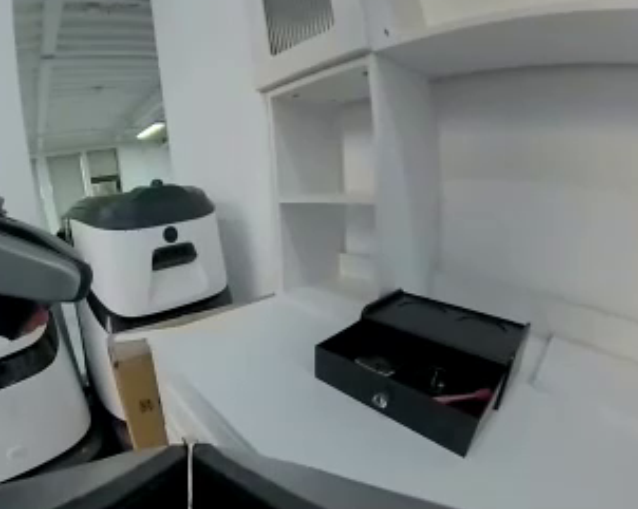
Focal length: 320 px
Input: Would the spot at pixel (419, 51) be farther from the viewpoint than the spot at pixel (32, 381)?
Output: No.
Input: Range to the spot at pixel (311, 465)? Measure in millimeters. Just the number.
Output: 317
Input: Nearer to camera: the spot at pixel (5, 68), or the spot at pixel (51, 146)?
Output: spot at pixel (5, 68)
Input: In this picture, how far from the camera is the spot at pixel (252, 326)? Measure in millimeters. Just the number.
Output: 657
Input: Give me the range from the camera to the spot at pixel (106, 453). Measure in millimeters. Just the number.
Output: 850
